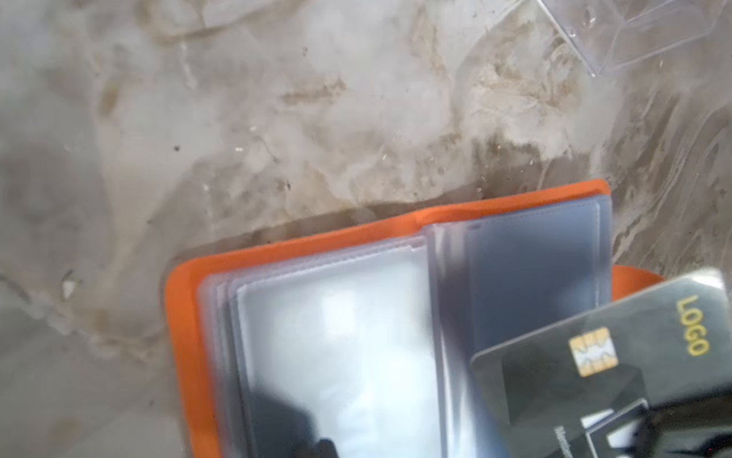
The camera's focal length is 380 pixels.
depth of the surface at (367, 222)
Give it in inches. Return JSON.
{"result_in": 4.4}

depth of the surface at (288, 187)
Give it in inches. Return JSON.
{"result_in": 3.8}

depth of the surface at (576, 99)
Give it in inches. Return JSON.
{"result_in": 6.2}

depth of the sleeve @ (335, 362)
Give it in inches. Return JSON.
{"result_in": 3.8}

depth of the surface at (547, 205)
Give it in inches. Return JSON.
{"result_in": 5.3}

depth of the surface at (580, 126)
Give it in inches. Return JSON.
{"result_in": 6.4}

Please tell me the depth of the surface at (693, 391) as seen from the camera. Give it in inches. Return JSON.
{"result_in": 4.1}

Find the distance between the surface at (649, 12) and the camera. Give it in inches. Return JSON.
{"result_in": 7.1}

